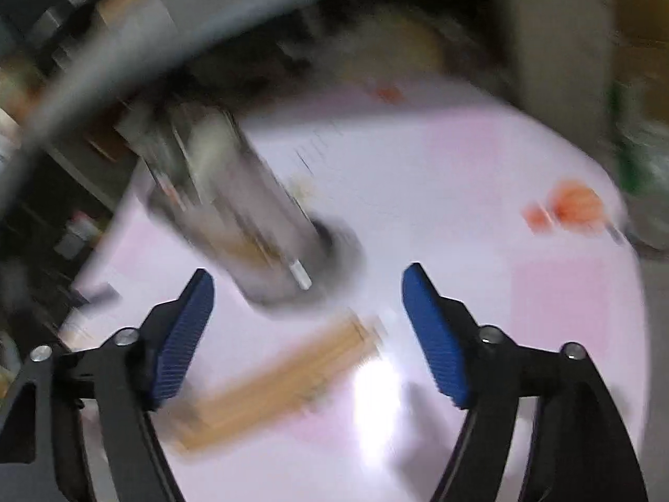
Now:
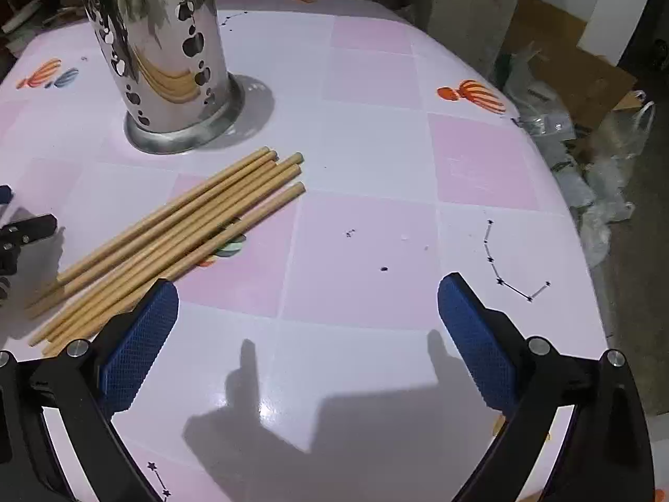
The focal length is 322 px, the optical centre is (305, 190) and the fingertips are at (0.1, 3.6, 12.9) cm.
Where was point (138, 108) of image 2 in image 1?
[229, 273]
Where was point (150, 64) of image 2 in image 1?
[220, 238]
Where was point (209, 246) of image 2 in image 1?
[301, 401]
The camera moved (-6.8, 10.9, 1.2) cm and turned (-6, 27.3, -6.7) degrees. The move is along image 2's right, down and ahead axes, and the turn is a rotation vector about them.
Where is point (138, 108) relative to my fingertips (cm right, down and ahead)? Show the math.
Match in image 1: (229, 273)
Lens distortion: too large to triangulate
Depth ≈ 22.8 cm
Right of the camera ≈ -13.4 cm
Down from the camera ≈ -6.6 cm
From the fingertips = (right, down, depth) - fingertips = (-13.4, -6.6, 22.8) - (0.1, 3.6, 12.9) = (-13.5, -10.2, 9.9) cm
Would the fingertips close on that exact spot? no
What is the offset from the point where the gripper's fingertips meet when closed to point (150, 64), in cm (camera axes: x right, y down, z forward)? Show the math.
Match in image 1: (220, 238)
Lens distortion: too large to triangulate
Depth ≈ 19.5 cm
Right of the camera ≈ -10.9 cm
Down from the camera ≈ -8.9 cm
From the fingertips = (right, down, depth) - fingertips = (-10.9, -8.9, 19.5) - (0.1, 3.6, 12.9) = (-11.0, -12.5, 6.6) cm
Would the fingertips close on that exact spot? no
